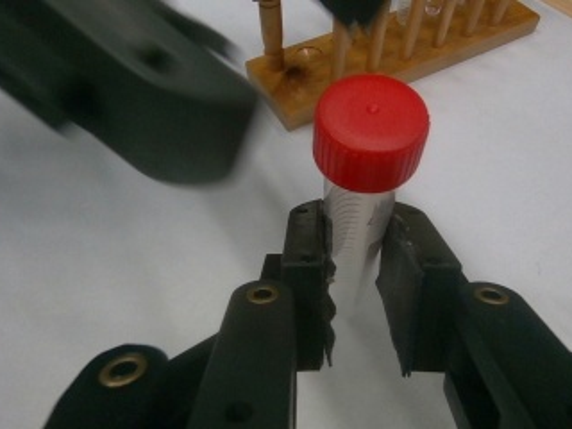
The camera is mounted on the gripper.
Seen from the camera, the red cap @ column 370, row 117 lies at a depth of 5.6 centimeters.
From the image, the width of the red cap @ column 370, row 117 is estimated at 1.6 centimeters.
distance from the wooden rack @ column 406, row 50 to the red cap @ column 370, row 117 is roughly 25.1 centimeters
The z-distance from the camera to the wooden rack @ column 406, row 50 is 27.8 centimeters.
